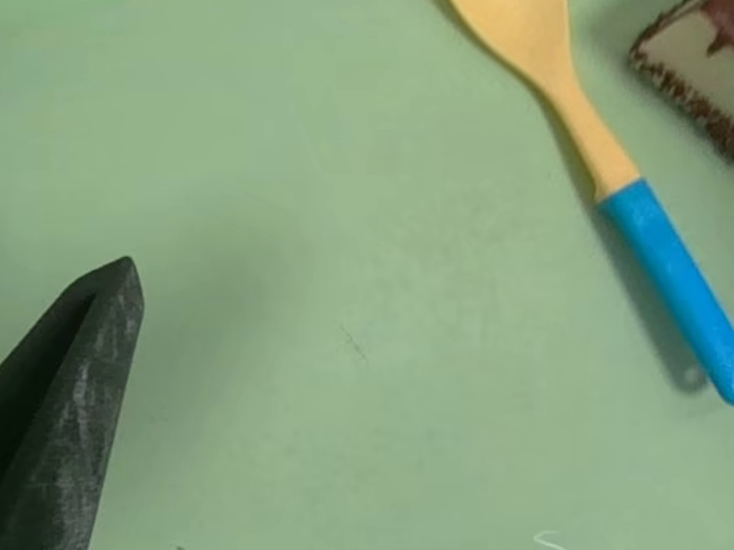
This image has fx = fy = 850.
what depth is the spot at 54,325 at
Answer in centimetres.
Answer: 10 centimetres
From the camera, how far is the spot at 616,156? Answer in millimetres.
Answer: 265 millimetres
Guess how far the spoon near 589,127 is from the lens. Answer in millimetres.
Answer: 268 millimetres
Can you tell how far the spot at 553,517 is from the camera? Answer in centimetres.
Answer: 26 centimetres
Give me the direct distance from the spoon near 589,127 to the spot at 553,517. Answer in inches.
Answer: 5 inches
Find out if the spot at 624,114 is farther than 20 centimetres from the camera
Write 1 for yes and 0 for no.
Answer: 1
